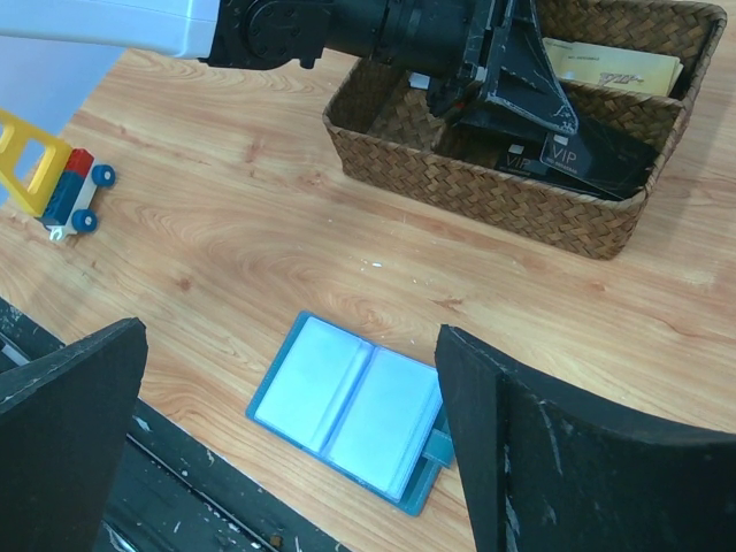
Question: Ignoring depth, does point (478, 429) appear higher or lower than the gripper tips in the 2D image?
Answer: In the 2D image, point (478, 429) appears lower than the gripper tips.

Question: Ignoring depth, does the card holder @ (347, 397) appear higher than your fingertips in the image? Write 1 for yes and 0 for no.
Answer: 0.

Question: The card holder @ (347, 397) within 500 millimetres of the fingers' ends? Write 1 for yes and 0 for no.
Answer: 1

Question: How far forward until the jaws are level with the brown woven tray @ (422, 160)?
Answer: 244 millimetres.

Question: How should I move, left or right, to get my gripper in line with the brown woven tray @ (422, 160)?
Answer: Right, as far as I can tell.

